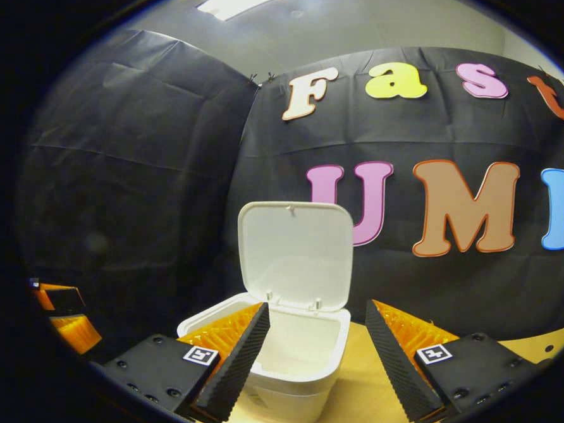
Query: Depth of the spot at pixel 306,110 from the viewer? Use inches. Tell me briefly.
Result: The spot at pixel 306,110 appears at a camera distance of 34.0 in.
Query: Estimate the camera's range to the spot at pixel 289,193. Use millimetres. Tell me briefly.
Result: From the lens, the spot at pixel 289,193 is about 860 mm away.
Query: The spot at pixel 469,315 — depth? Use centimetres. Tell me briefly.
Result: The range from the camera to the spot at pixel 469,315 is 36.4 cm.
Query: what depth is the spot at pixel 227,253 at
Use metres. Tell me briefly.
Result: The spot at pixel 227,253 sits 1.010 m from the camera.
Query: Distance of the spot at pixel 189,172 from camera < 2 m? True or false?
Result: True
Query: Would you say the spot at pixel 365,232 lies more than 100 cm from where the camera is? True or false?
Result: False
